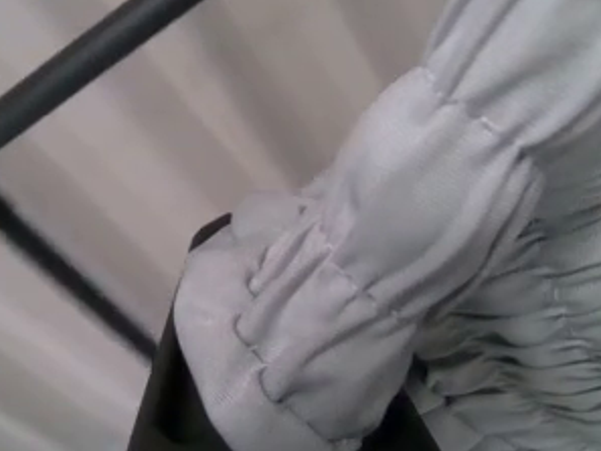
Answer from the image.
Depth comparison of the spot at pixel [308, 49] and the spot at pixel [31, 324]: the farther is the spot at pixel [31, 324].
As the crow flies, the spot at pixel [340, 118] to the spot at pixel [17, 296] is 28.6 inches.
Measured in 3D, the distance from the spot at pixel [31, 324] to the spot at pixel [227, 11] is 29.9 inches.
